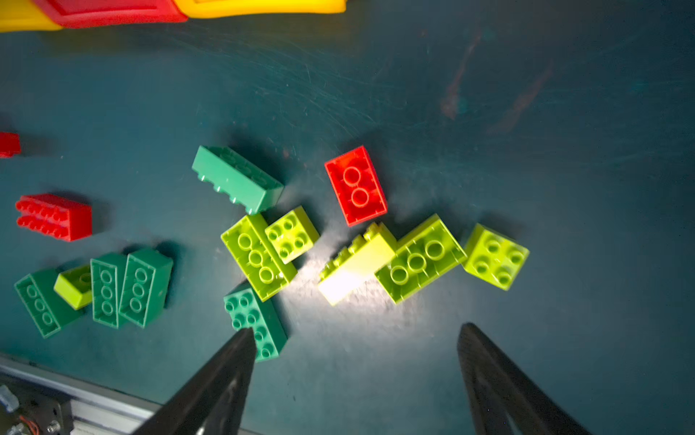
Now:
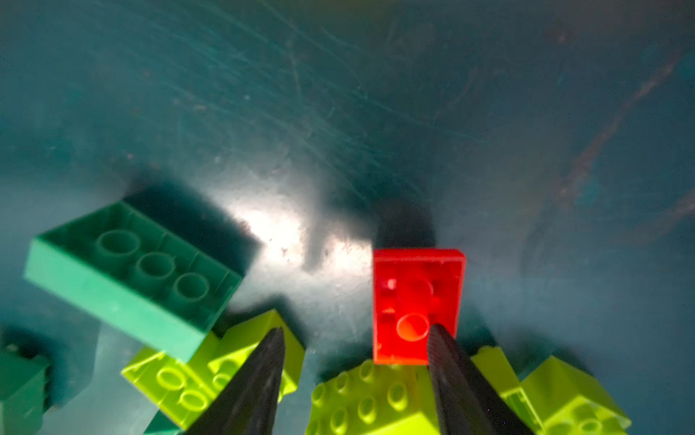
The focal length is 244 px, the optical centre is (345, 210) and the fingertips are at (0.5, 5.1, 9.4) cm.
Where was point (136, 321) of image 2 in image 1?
[235, 187]
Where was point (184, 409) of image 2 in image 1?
[250, 266]
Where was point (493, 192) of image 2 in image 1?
[410, 113]
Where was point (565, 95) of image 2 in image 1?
[432, 58]
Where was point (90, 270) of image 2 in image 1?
[221, 160]
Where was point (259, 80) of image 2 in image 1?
[292, 76]
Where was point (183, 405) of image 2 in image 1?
[250, 262]
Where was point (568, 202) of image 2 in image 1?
[452, 113]
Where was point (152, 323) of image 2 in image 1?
[242, 187]
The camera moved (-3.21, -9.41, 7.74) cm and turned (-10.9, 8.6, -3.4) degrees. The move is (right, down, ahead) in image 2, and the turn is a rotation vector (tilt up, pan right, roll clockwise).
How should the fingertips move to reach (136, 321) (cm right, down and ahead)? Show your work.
Same point in image 1: (235, 187)
Lens distortion: small
With the camera's turn undone = (235, 187) rotated by (10.9, -8.6, 3.4) degrees = (185, 126)
Shift in y = 126 - 321 = -195 px
Pixels from centre = 126 - 210 = -84 px
Depth = (focal length × move down - pixels from centre × move ahead) / shift = (244 × (-9.41) - (-84) × 7.74) / (-195) = (-2296.04 - (-650.16)) / (-195) = -1645.88 / (-195) = 8.4 cm
Right of the camera ≈ -7.2 cm
Down from the camera ≈ 3.6 cm
From the fingertips = (right, down, depth) - fingertips = (-7.2, 3.6, 8.4) - (0.5, 5.1, 9.4) = (-7.7, -1.5, -1.0) cm
Would the fingertips close on that exact spot? no
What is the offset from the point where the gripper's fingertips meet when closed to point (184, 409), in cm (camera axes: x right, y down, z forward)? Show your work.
Same point in image 1: (250, 266)
Lens distortion: small
With the camera's turn undone = (250, 266) rotated by (10.9, -8.6, 3.4) degrees = (206, 214)
Shift in y = 214 - 409 = -195 px
Pixels from centre = 214 - 210 = 4 px
Depth = (focal length × move down - pixels from centre × move ahead) / shift = (244 × (-9.41) - 4 × 7.74) / (-195) = (-2296.04 - 30.96) / (-195) = -2327 / (-195) = 11.9 cm
Right of the camera ≈ -7.9 cm
Down from the camera ≈ 9.1 cm
From the fingertips = (right, down, depth) - fingertips = (-7.9, 9.1, 11.9) - (0.5, 5.1, 9.4) = (-8.4, 4.0, 2.5) cm
Would the fingertips close on that exact spot? no
